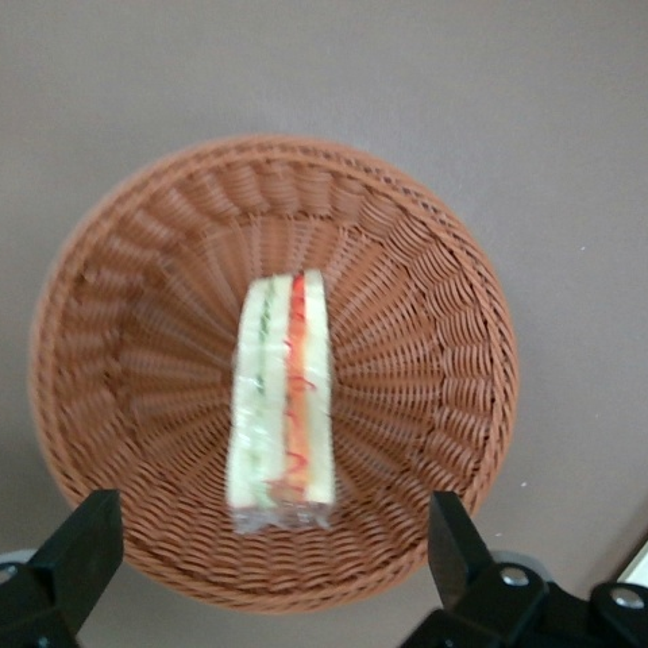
Does the sandwich measure wider than 3 cm across? -> yes
camera to the sandwich distance pls
Measure in centimeters. -> 26.0
